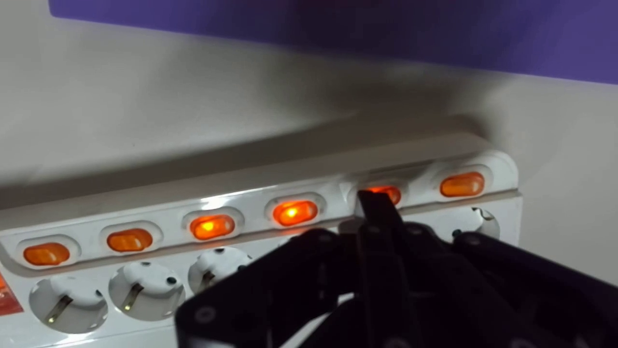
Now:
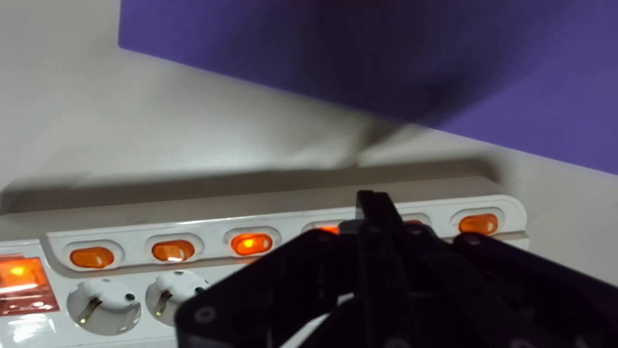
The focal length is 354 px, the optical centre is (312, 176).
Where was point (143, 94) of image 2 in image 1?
[89, 67]
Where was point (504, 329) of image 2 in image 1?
on the gripper
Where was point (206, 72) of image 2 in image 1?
[151, 31]
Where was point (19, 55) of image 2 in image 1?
out of view
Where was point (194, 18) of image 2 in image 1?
out of view
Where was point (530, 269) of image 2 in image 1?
on the gripper
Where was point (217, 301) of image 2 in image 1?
on the gripper
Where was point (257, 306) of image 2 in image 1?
on the gripper
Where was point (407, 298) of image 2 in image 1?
on the gripper
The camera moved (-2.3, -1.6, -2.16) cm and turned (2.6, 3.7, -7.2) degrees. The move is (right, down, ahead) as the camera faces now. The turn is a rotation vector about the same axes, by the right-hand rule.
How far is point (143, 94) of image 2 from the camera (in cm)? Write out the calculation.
Same point in image 1: (89, 67)
Lens distortion: small
With the camera's turn undone = (89, 67) rotated by (-2.6, -3.7, 7.2) degrees = (75, 51)
Shift in x = 75 - 143 = -68 px
Pixels from centre = 75 - 312 = -237 px
Depth = (focal length · move right - pixels from centre · move ahead) / shift = (354 · (-2.3) - (-237) · (-2.16)) / (-68) = (-814.2 - 511.92) / (-68) = -1326.12 / (-68) = 19.5 cm
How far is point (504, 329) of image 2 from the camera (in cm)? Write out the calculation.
Same point in image 1: it moves with the camera, so can't triangulate
Depth by eye ≈ 7.3 cm
